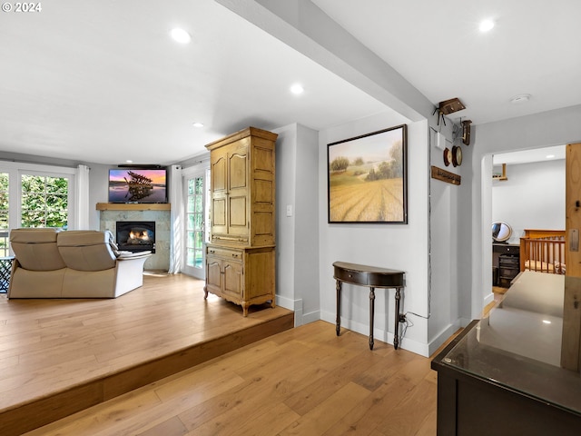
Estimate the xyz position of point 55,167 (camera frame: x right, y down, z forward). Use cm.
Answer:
(-436, -94, 537)

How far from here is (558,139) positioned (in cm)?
272

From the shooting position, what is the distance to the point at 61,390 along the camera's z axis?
1.86 meters

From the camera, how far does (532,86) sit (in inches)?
90.8

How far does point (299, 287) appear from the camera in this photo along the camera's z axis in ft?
11.1

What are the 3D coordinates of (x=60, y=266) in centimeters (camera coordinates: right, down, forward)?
(-316, 67, 397)

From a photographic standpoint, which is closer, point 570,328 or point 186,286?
point 570,328

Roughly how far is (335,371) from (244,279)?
131 cm

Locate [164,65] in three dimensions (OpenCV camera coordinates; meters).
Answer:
(-0.92, -1.11, 2.11)

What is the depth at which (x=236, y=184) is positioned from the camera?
340cm

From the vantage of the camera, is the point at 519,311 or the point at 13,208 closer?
the point at 519,311

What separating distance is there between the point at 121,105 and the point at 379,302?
3322 millimetres

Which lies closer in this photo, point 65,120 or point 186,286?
point 65,120

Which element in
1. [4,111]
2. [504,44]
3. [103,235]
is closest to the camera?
[504,44]

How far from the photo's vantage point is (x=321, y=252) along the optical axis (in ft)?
11.8

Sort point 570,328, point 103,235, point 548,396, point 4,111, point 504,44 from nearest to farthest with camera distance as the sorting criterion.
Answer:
point 548,396
point 570,328
point 504,44
point 4,111
point 103,235

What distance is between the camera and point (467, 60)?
1.96m

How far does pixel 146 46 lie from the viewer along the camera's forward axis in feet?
6.15

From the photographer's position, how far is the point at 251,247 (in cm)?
318

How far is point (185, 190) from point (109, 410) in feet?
14.6

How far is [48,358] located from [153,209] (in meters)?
4.11

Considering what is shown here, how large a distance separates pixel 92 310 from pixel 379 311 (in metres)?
3.33

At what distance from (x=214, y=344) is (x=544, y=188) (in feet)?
20.9
